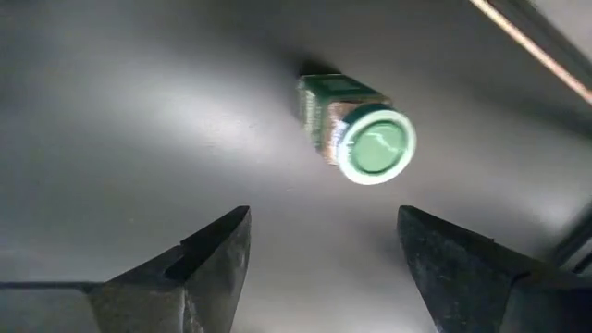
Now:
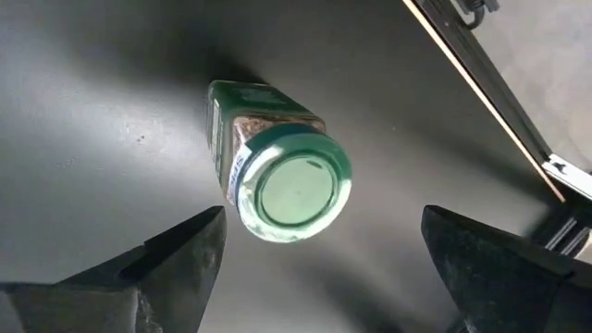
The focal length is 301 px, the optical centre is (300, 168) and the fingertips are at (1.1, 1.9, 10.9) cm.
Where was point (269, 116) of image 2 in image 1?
[353, 99]
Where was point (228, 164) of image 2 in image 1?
[326, 136]
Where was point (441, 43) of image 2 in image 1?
[492, 13]
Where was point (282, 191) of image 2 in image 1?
[366, 151]
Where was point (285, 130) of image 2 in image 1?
[365, 110]
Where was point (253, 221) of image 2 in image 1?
[350, 171]
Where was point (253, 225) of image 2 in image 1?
[350, 174]
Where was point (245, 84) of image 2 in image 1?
[325, 76]
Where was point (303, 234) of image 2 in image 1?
[382, 179]
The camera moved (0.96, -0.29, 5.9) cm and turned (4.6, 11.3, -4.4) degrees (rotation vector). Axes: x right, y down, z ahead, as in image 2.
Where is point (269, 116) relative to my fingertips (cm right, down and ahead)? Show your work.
Match in image 1: (353, 99)
Lens distortion: small
Without the rotation = (353, 99) rotated by (-4.6, -11.3, 4.4) degrees = (297, 127)
Shift in x = 297 − 269 = 28 px
Pixels from centre = 297 − 300 = -3 px
Depth = (focal length × move right − pixels from centre × move ahead) / shift = (301 × 0.96 − (-3) × 5.9) / 28 = (288.96 − (-17.7)) / 28 = 306.66 / 28 = 11.0 cm
Right of the camera = (x − centre x) × depth / focal length = (269 − 300) × 11.0 / 301 = -1.1 cm
Down from the camera = (y − centre y) × depth / focal length = (116 − 168) × 11.0 / 301 = -1.9 cm
From the fingertips = (right, down, depth) − fingertips = (-1.1, -1.9, 11.0) − (1.1, 1.9, 10.9) = (-2.2, -3.8, 0.1) cm
If I closed now, would that point be between the fingertips? no
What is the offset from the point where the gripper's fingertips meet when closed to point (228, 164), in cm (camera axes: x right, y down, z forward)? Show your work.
Match in image 1: (326, 136)
Lens distortion: small
Without the rotation = (326, 136) rotated by (-4.6, -11.3, 4.4) degrees = (268, 160)
Shift in x = 268 − 228 = 40 px
Pixels from centre = 268 − 300 = -32 px
Depth = (focal length × move right − pixels from centre × move ahead) / shift = (301 × 0.96 − (-32) × 5.9) / 40 = (288.96 − (-188.8)) / 40 = 477.76 / 40 = 11.9 cm
Right of the camera = (x − centre x) × depth / focal length = (228 − 300) × 11.9 / 301 = -2.8 cm
Down from the camera = (y − centre y) × depth / focal length = (164 − 168) × 11.9 / 301 = -0.2 cm
From the fingertips = (right, down, depth) − fingertips = (-2.8, -0.2, 11.9) − (1.1, 1.9, 10.9) = (-3.9, -2.1, 1.0) cm
If I closed now, would that point be between the fingertips? no
